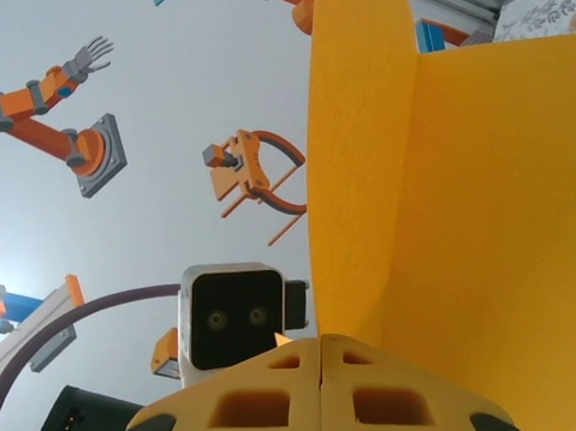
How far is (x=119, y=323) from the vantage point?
65.5 centimetres

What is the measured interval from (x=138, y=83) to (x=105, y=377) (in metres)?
0.399

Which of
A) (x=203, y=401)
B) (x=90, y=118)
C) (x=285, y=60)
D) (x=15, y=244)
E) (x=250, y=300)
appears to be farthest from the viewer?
(x=285, y=60)

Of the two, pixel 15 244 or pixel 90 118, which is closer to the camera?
pixel 15 244

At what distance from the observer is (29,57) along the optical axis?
0.629m

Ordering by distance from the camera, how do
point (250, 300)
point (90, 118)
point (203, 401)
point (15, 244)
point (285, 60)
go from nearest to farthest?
point (203, 401), point (250, 300), point (15, 244), point (90, 118), point (285, 60)

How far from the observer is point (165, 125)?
685 millimetres

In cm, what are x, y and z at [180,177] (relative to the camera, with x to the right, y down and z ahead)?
(-15.5, -5.7, 69.7)

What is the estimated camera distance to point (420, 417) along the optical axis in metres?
0.071

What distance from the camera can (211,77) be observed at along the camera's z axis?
693 mm

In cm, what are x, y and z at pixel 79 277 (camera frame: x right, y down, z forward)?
(-27.1, 8.1, 64.1)

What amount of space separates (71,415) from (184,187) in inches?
18.74

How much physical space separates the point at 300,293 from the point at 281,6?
0.594 m

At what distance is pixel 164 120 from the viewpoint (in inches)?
26.92

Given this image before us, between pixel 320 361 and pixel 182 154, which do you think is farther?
pixel 182 154

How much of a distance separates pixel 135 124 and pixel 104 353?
0.311 m

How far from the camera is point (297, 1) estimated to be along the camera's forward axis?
701 millimetres

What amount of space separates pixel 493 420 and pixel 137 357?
66.6 cm

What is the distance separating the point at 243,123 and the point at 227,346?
1.765 feet

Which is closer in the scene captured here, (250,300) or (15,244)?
(250,300)

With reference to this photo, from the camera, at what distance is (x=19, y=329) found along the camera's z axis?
0.593 meters

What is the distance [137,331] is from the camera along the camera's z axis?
66.7cm

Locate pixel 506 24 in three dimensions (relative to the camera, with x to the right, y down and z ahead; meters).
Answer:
(0.314, -0.274, 0.643)
